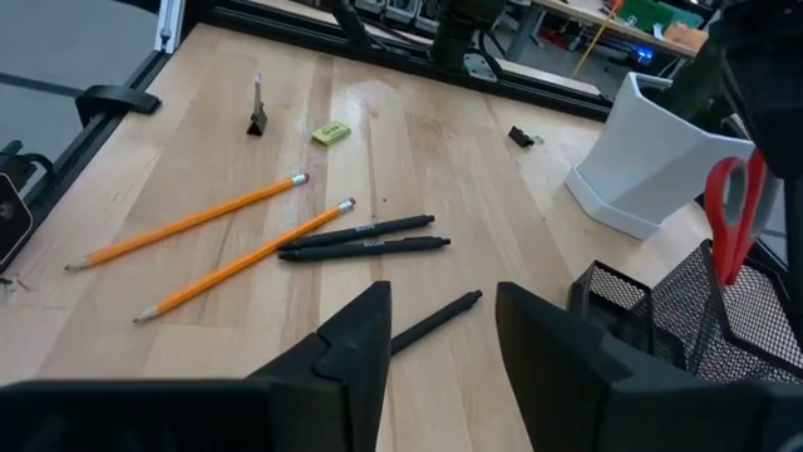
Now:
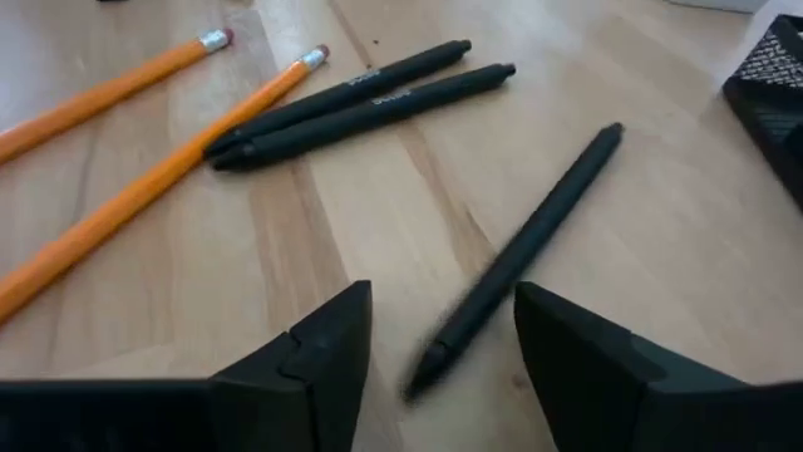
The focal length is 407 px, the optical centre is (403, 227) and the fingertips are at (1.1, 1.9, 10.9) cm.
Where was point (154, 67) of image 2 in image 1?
[264, 191]
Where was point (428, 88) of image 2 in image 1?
[395, 243]
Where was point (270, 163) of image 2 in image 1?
[304, 261]
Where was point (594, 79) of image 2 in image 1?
[497, 259]
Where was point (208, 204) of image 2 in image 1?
[271, 274]
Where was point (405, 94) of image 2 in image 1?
[381, 244]
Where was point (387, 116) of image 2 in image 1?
[368, 252]
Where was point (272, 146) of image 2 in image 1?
[308, 254]
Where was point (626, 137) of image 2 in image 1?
[480, 300]
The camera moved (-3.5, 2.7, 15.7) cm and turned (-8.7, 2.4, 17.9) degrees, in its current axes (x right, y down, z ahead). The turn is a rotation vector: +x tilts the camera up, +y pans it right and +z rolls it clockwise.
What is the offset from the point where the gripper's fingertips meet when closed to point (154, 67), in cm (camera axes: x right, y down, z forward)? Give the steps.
In image 1: (264, 191)
Lens distortion: small
Without the rotation = (264, 191) rotated by (8.7, -2.4, -17.9) degrees = (228, 177)
Shift in y = 177 - 67 = 110 px
Pixels from centre = 177 - 227 = -50 px
Depth = (focal length * move down - pixels from centre * move ahead) / shift = (407 * 2.7 - (-50) * 15.7) / 110 = (1098.9 - (-785)) / 110 = 1883.9 / 110 = 17.1 cm
Right of the camera: about -10.6 cm
Down from the camera: about -6.8 cm
From the fingertips = (right, down, depth) - fingertips = (-10.6, -6.8, 17.1) - (1.1, 1.9, 10.9) = (-11.7, -8.7, 6.2) cm
Between the fingers? no
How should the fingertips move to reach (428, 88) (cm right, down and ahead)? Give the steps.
In image 1: (395, 243)
Lens distortion: small
Without the rotation = (395, 243) rotated by (8.7, -2.4, -17.9) degrees = (374, 186)
Shift in y = 186 - 88 = 98 px
Pixels from centre = 186 - 227 = -41 px
Depth = (focal length * move down - pixels from centre * move ahead) / shift = (407 * 2.7 - (-41) * 15.7) / 98 = (1098.9 - (-643.7)) / 98 = 1742.6 / 98 = 17.8 cm
Right of the camera = (x - centre x) * depth / focal length = (428 - 403) * 17.8 / 407 = 1.1 cm
Down from the camera = (y - centre y) * depth / focal length = (88 - 227) * 17.8 / 407 = -6.1 cm
From the fingertips = (right, down, depth) - fingertips = (1.1, -6.1, 17.8) - (1.1, 1.9, 10.9) = (0.0, -8.0, 6.9) cm
Between the fingers? no
